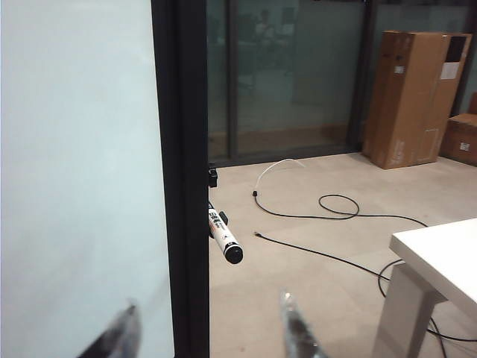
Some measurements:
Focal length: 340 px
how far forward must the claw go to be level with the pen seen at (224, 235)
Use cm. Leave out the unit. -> 16.4
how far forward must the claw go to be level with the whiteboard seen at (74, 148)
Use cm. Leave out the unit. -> 16.8
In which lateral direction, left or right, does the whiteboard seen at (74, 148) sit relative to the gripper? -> left
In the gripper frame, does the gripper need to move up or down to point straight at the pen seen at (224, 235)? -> down
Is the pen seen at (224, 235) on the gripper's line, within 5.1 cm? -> nope
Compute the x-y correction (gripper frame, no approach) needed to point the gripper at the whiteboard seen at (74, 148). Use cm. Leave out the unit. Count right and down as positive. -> -12.2, 3.5
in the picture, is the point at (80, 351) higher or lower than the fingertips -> lower
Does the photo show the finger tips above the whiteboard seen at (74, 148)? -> nope
